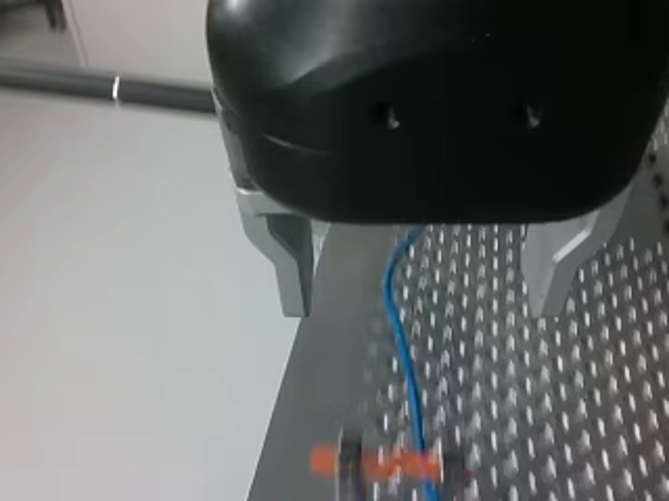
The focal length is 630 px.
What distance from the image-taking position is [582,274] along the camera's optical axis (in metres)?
0.44

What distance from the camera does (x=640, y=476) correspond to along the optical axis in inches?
12.87

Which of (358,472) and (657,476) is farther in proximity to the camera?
(657,476)

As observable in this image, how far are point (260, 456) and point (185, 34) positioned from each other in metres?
1.73

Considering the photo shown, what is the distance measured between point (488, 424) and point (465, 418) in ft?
0.04

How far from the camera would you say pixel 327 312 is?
41.2 centimetres

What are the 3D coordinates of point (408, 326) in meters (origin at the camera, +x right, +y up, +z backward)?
(0.047, -0.049, -0.403)

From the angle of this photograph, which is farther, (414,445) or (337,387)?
(337,387)

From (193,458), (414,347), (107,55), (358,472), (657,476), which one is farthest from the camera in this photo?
(107,55)

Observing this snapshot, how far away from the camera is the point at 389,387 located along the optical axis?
369 mm

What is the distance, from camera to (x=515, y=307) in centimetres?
41.4

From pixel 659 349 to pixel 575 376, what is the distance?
62mm

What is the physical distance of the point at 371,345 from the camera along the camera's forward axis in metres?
0.39

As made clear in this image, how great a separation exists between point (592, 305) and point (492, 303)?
6.7 centimetres

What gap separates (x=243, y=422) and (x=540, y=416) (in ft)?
0.57

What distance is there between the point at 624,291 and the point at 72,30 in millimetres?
1877

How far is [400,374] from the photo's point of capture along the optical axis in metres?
0.38

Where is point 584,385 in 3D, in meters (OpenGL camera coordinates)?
(0.149, -0.081, -0.370)

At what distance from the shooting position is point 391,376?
0.38 metres

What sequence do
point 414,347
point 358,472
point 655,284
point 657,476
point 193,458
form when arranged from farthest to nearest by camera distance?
point 655,284 → point 414,347 → point 193,458 → point 657,476 → point 358,472

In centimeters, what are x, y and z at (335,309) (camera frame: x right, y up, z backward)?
(0.1, -3.9, -41.4)

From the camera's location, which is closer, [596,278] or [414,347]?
[414,347]

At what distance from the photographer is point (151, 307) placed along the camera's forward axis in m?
0.45
